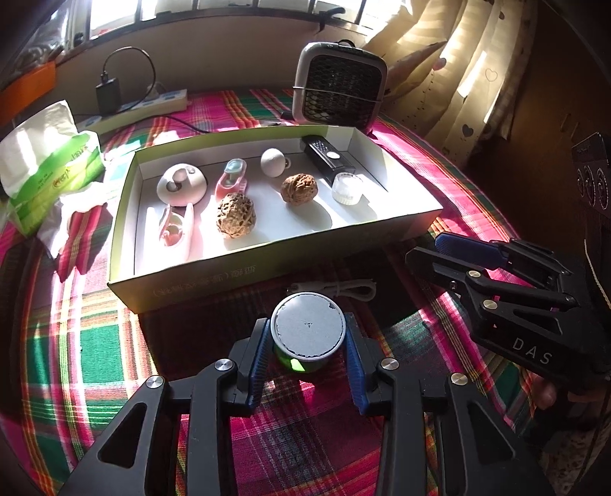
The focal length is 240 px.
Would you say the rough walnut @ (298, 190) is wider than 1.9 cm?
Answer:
Yes
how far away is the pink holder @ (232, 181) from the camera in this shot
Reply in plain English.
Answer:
17.2 cm, roughly.
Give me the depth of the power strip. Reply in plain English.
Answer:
About 28.2 cm from the camera.
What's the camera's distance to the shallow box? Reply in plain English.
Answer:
11.9 cm or so.
